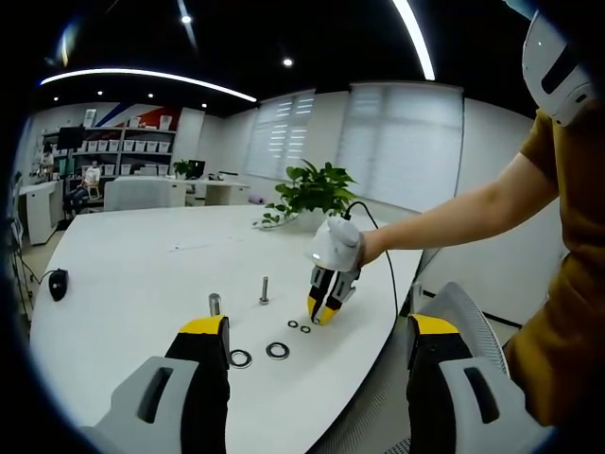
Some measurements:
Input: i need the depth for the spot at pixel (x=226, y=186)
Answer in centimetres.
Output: Maybe 297.6 centimetres.
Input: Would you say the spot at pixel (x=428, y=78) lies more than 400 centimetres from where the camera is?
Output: No.
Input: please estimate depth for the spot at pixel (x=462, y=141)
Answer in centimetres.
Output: Estimated at 171.4 centimetres.
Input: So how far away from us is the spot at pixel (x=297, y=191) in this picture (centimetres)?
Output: Roughly 93.0 centimetres from the viewpoint.
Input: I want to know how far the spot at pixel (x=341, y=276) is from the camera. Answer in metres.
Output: Depth: 0.320 metres.
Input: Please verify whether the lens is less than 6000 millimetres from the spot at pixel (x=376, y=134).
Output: Yes.
